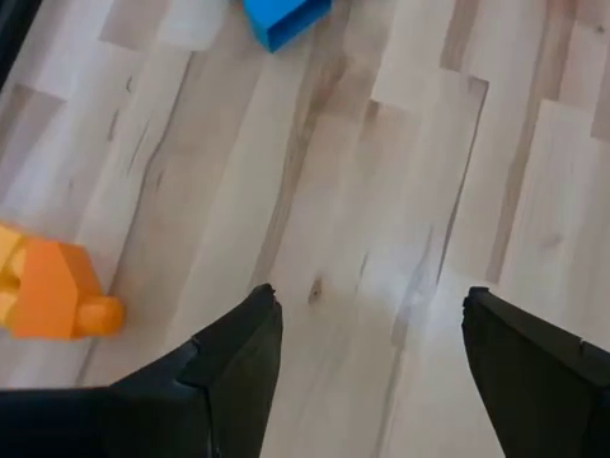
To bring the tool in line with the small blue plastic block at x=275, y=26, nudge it left.
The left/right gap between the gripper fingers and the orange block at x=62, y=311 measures 7.3 inches to the left.
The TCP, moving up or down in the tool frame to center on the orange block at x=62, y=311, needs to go 3.2 inches down.
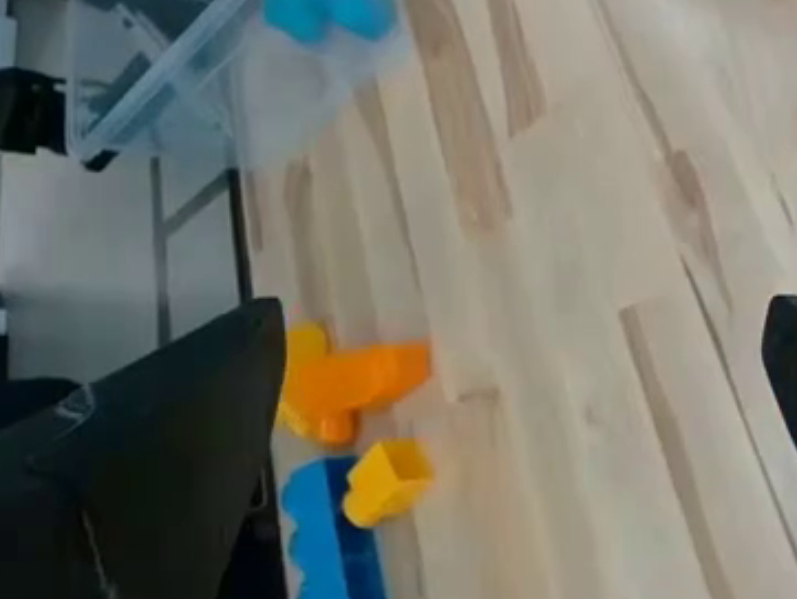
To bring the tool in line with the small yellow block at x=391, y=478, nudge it left.
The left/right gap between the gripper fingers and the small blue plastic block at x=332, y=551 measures 3.9 inches to the left.
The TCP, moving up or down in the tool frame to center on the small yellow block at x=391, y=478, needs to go 9.6 inches down.
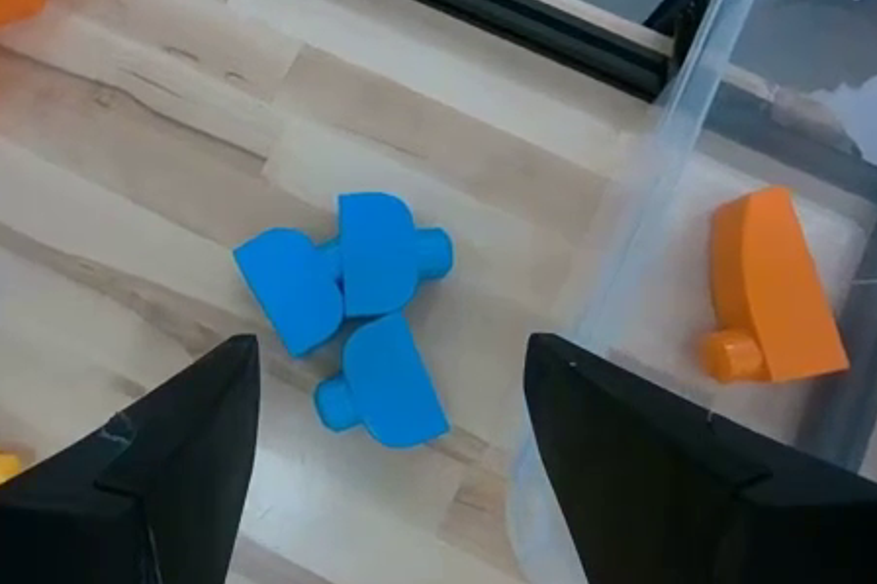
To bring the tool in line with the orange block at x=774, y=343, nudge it right.
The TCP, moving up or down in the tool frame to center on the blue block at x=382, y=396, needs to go 4.7 inches down.
